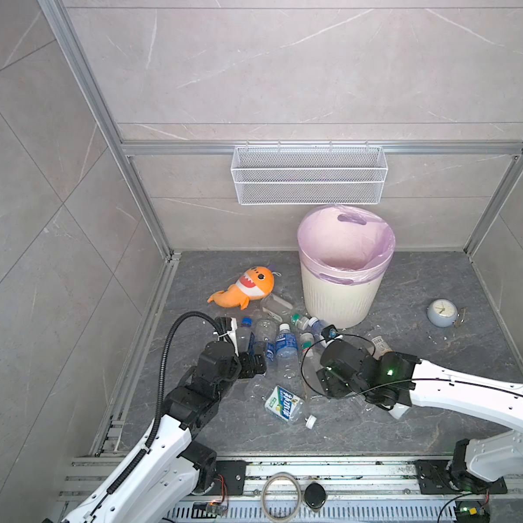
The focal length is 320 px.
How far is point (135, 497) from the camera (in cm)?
45.8
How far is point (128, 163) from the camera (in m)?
0.952
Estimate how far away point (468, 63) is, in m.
0.785
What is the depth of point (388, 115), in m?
0.871
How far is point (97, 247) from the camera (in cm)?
85.5
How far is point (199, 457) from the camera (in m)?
0.653
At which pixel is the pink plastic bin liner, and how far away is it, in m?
(344, 244), 1.014 m
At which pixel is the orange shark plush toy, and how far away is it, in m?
(256, 282), 1.021 m
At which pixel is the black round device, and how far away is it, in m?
(315, 494), 0.646 m
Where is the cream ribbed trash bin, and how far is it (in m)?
(341, 304), 0.888 m
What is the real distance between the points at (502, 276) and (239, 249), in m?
0.959
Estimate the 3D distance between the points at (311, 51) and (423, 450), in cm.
101.1
